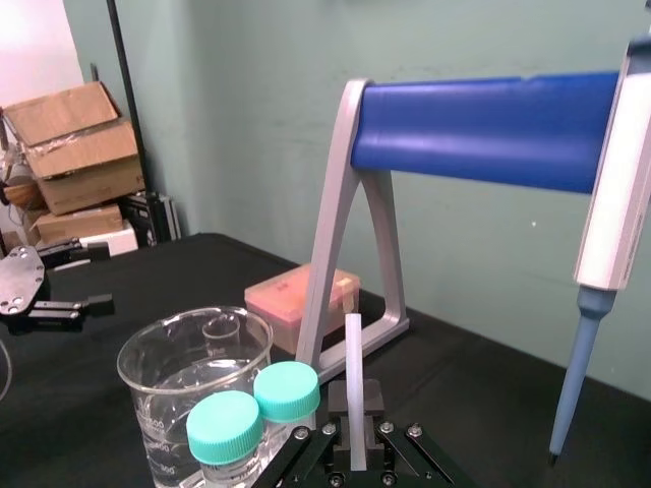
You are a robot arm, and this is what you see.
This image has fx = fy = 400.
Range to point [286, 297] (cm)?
44.9 cm
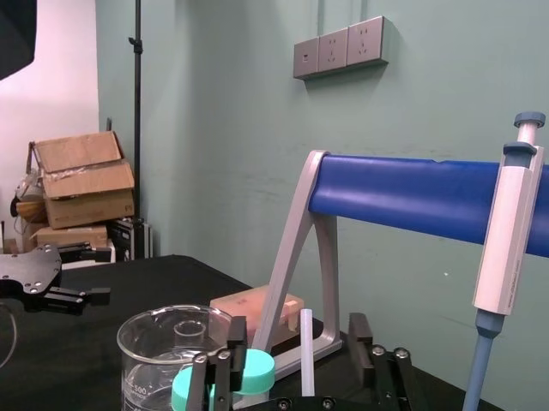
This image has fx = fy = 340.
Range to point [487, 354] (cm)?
23.1 cm
